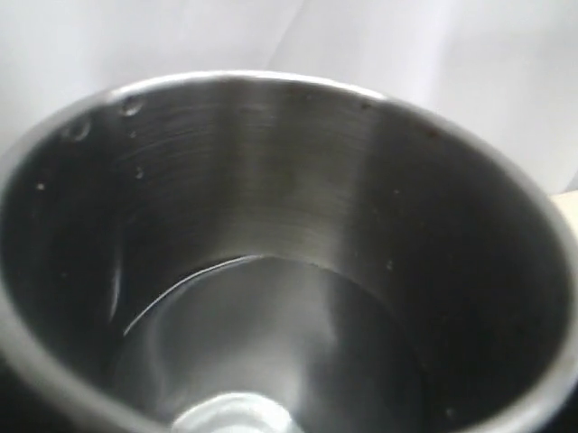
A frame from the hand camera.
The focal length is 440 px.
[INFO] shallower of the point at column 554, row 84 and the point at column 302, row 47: the point at column 302, row 47
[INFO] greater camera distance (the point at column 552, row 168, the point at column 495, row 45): the point at column 552, row 168
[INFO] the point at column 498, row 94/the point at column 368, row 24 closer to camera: the point at column 368, row 24
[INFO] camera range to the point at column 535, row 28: 0.261 meters
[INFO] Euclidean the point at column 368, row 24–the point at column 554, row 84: 0.156 meters
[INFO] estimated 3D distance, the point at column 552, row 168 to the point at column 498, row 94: 0.112 meters
